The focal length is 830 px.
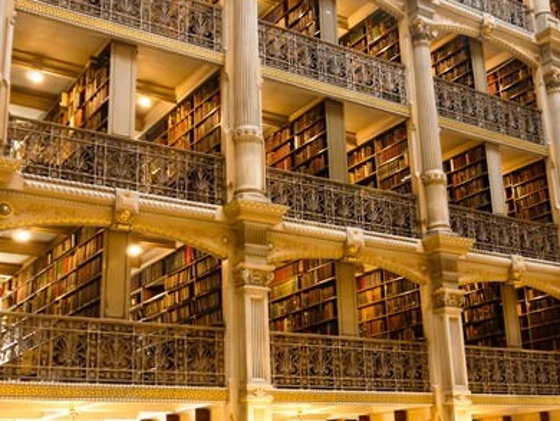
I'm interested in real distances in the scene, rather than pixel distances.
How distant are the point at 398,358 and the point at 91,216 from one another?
4.39 m

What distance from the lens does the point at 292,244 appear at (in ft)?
32.6

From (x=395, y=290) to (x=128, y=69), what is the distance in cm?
517

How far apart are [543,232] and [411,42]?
3632mm

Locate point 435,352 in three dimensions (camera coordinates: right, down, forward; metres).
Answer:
(2.06, 1.88, 10.81)

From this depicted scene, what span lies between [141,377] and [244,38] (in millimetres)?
4313

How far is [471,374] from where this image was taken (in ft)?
37.0

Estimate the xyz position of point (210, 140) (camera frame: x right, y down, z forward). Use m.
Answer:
(-0.87, -0.88, 10.40)

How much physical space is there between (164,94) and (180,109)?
0.31 meters

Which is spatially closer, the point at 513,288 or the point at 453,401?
the point at 453,401

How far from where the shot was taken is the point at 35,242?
11500mm

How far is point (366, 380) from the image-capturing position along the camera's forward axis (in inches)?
401

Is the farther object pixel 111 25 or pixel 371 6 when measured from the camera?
pixel 371 6

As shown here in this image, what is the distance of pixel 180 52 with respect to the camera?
10.0 metres

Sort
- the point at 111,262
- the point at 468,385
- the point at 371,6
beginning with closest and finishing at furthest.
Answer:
the point at 111,262
the point at 468,385
the point at 371,6

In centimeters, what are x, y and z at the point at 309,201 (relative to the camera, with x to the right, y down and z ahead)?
(37, -11, 1043)

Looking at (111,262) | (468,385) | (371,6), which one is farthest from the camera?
(371,6)

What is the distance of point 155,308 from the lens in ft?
39.6

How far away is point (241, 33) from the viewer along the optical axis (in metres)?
10.3

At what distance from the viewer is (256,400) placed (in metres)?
8.87

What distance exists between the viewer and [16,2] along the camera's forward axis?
8921mm

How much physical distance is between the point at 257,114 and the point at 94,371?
359 centimetres
